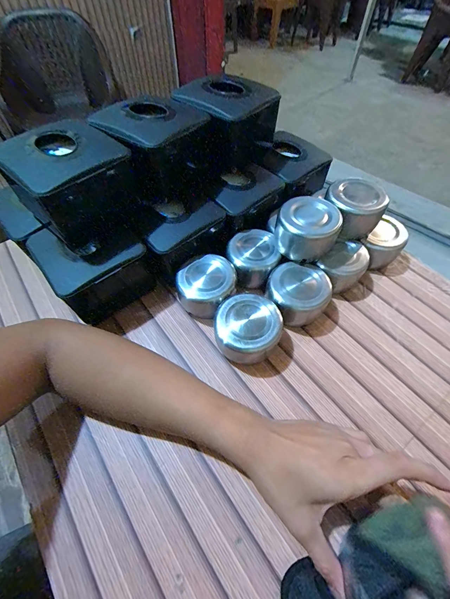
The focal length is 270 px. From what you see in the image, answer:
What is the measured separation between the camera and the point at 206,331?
367 mm

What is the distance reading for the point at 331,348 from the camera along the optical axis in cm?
35.8

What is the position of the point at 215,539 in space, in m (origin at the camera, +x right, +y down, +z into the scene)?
(-0.009, 0.224, 0.253)

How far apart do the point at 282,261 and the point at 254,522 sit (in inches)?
11.68

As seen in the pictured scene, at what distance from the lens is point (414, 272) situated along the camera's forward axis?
0.431m

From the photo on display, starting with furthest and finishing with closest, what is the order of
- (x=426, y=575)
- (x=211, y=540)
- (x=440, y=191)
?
(x=440, y=191), (x=211, y=540), (x=426, y=575)

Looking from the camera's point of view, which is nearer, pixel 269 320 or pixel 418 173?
pixel 269 320

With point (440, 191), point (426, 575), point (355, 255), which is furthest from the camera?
point (440, 191)

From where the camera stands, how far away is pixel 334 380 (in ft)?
1.092

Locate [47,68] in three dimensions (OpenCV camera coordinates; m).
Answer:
(-0.124, -0.161, 0.190)

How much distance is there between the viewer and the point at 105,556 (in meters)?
0.247

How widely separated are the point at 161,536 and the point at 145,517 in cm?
2.2

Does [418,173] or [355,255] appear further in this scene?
[418,173]

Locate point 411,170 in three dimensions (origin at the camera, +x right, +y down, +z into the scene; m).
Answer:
(1.327, -0.923, 1.941)

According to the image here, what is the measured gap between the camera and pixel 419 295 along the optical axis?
407mm

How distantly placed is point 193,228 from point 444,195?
206.6cm

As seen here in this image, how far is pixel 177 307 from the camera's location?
0.390 m

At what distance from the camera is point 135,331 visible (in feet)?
1.228

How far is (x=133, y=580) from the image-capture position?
23.8 cm

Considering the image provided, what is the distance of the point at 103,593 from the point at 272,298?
1.097 feet

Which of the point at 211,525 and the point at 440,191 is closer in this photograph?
the point at 211,525

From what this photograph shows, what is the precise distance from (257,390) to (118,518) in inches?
7.37

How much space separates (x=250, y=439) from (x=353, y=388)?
6.06 inches
